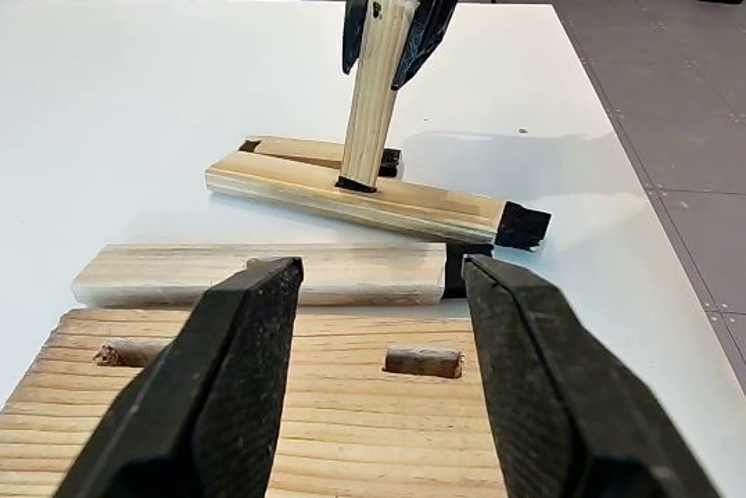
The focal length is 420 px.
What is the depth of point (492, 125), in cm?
37.6
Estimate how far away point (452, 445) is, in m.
0.176
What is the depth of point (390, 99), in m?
0.246
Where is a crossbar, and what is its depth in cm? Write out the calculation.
Pixel: (380, 89)
Endpoints: (354, 85), (396, 95)
Apparent span = √((396 - 354)² + (95 - 85)²) = 43 px
Real span ≈ 2.5 cm
Distance from the camera = focal length · real span / apparent span = 420 · 2.5 / 43 = 24.4 cm
